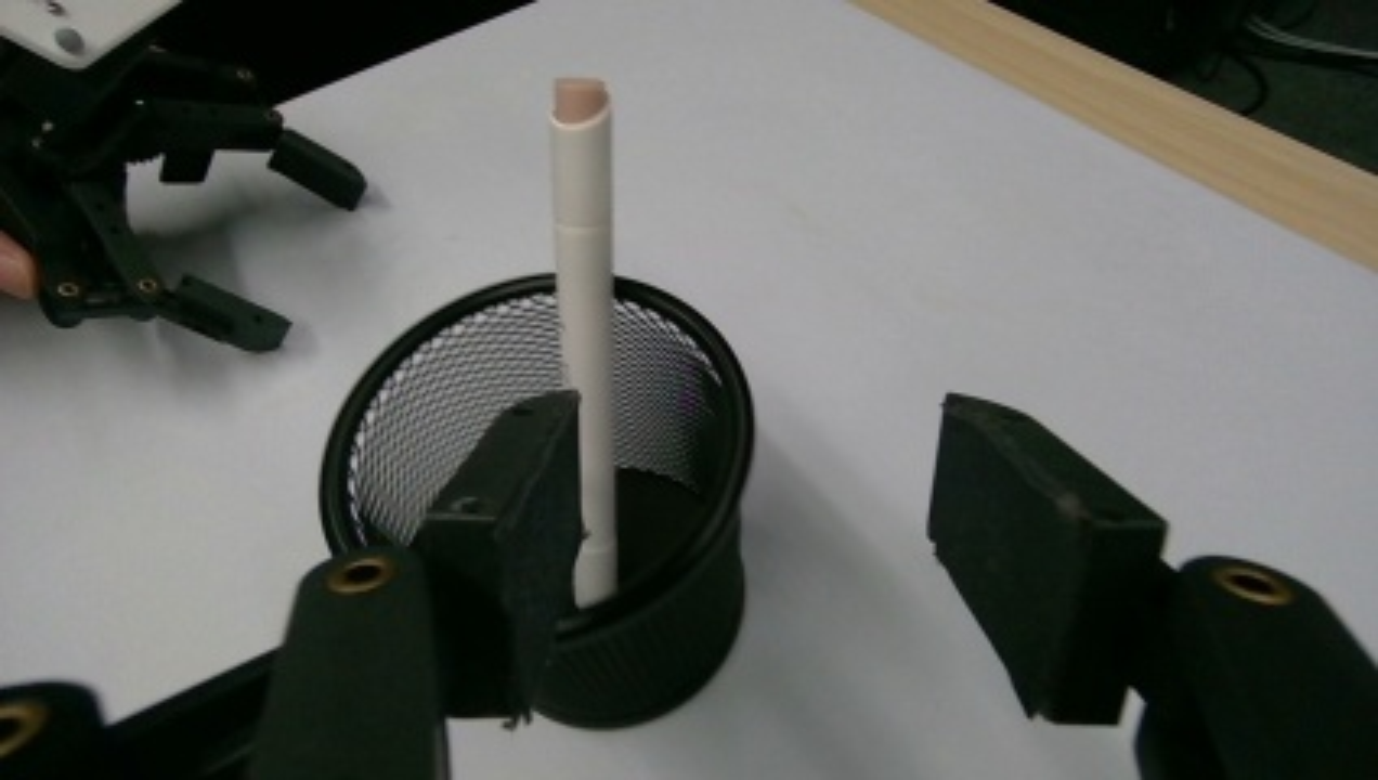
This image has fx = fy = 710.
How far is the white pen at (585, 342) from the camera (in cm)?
16.4
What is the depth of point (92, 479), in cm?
26.6
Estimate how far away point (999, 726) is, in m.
0.197
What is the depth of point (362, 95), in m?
0.409
